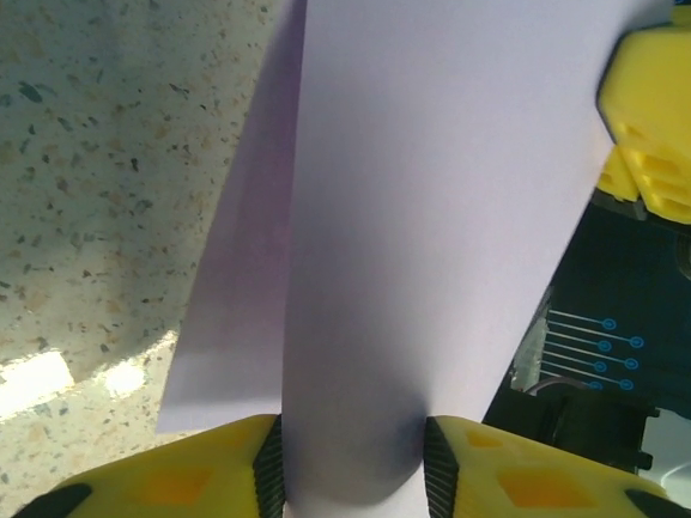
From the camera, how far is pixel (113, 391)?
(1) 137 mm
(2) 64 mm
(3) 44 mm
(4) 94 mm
1
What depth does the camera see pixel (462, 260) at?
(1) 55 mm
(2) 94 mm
2
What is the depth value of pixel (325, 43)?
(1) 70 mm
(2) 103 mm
1
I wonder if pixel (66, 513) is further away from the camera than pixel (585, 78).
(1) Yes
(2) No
2
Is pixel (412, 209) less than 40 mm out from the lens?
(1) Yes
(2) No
2
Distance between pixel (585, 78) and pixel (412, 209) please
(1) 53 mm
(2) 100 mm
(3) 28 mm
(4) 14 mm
1
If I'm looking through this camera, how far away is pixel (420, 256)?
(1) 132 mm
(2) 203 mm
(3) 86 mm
3
